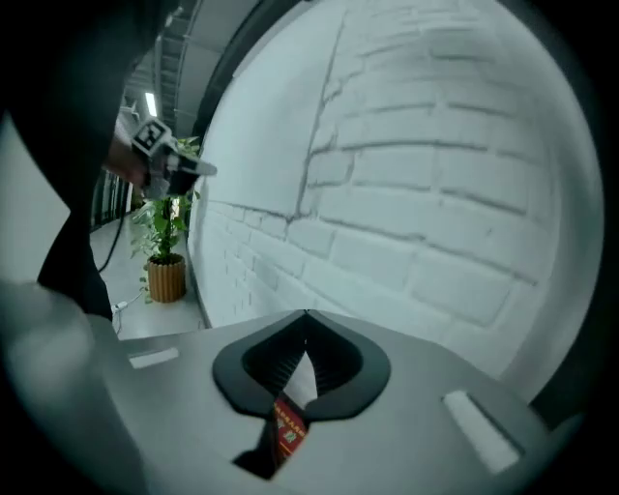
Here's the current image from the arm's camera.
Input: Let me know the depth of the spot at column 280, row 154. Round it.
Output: That's 13 inches.
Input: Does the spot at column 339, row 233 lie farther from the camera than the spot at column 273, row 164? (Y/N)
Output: N
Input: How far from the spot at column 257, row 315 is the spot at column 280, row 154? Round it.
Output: Approximately 17 inches.
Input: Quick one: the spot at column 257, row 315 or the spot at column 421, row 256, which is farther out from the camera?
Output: The farther one is the spot at column 257, row 315.
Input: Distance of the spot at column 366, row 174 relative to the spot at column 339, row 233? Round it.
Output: roughly 4 inches
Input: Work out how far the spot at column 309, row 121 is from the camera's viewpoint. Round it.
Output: 11 inches.
